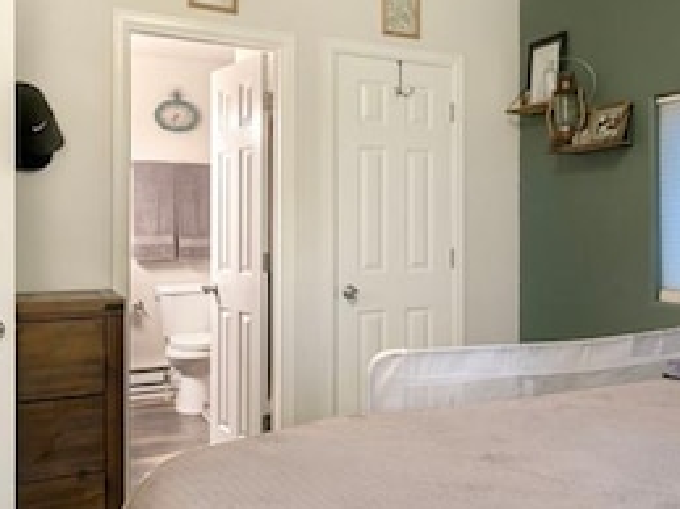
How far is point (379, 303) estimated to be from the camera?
3644mm

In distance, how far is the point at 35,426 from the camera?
8.87 feet

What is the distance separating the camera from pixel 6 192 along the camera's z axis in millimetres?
2569

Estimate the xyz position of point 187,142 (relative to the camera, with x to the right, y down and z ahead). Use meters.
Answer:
(-1.09, -0.87, 5.72)

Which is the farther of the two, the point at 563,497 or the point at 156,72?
the point at 156,72

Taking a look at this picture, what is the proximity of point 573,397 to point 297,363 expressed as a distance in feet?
6.36

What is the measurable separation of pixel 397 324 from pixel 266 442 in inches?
86.5

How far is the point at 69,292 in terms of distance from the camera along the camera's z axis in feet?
10.1

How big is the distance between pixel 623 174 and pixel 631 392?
1545 mm

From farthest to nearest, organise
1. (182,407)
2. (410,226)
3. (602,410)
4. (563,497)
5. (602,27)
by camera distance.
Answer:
(182,407) → (410,226) → (602,27) → (602,410) → (563,497)

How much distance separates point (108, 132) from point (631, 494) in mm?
2687

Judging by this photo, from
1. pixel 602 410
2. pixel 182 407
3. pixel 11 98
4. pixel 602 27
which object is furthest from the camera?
pixel 182 407

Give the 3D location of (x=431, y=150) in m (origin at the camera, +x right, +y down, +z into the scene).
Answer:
(0.51, -0.56, 3.71)

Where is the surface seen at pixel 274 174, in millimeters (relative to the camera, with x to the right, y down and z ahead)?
(-277, -392, 3509)

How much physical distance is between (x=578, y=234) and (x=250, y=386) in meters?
1.77

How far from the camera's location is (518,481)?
1190 millimetres

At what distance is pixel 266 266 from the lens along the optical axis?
3560mm

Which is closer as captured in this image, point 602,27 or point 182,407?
point 602,27

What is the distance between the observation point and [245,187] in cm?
379

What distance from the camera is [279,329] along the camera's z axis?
349cm

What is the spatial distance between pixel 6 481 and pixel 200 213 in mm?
3297

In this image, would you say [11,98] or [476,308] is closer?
[11,98]

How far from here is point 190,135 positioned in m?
5.72
